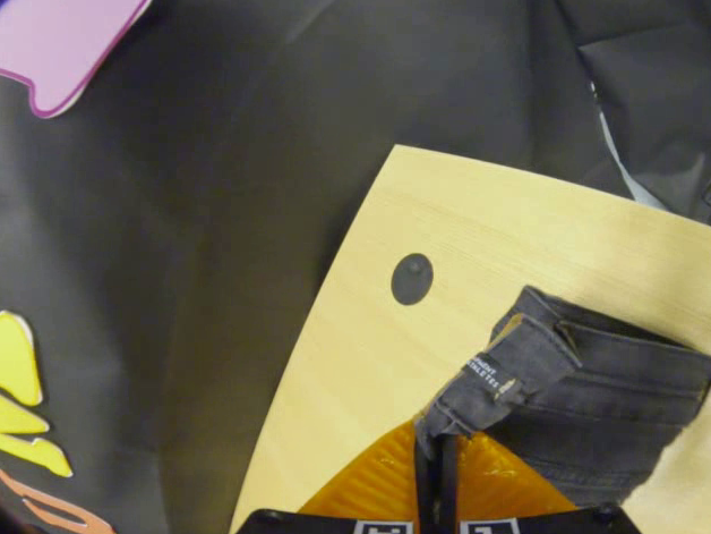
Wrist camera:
Q: whether the spot at (x=534, y=212) is farther from the viewer than the spot at (x=660, y=145)
A: no
Q: What's the range from the camera to the spot at (x=331, y=462)?
A: That's 14.6 inches.
Q: Tell me the distance from the viewpoint to the spot at (x=171, y=264).
A: 13.6 inches.
Q: The spot at (x=460, y=311) nearer to the lens than the spot at (x=580, y=110)?
A: yes
